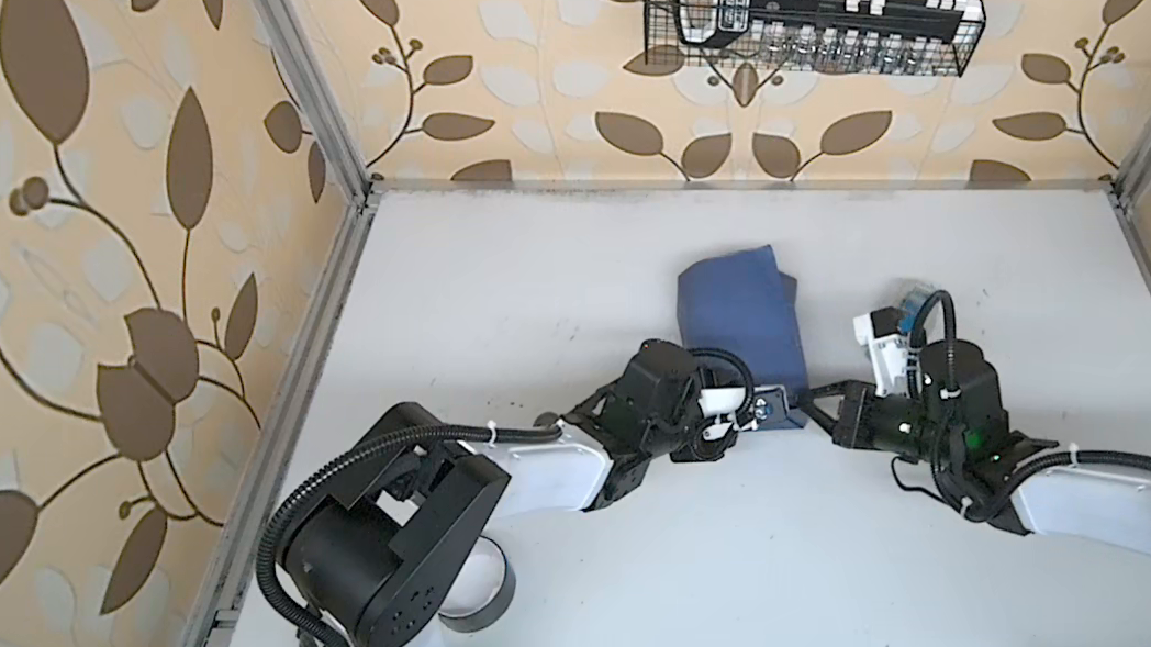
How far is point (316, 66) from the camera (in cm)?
110.2
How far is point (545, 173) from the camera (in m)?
1.247
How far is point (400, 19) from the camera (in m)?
1.053
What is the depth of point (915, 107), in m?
1.154
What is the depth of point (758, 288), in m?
1.019
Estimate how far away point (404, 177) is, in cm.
126.4
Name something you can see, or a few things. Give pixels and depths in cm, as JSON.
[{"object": "grey duct tape roll", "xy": [485, 593], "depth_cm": 81.0}]
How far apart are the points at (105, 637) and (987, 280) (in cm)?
107.5
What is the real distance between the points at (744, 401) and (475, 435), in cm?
31.9
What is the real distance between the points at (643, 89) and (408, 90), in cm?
33.0
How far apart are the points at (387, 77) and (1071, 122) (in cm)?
97.3
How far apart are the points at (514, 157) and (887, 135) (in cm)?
56.1
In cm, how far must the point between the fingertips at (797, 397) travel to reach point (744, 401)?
11.6
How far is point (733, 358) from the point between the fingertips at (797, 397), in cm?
12.1
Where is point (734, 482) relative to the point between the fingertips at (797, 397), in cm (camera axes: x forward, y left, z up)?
4.0, 6.8, -10.5
